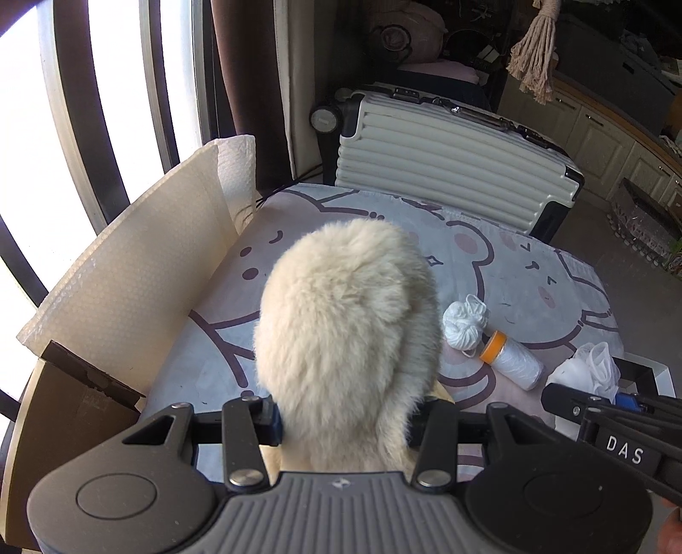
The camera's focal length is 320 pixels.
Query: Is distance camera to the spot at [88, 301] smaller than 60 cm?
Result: yep
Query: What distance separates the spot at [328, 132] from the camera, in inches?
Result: I'd estimate 20.4 in.
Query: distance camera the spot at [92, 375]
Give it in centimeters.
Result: It's about 27.2 cm away.
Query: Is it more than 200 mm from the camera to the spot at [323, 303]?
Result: nope
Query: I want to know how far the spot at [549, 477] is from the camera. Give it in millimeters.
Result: Depth: 53 mm.
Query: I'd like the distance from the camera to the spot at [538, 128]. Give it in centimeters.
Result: It's about 100.2 cm away.
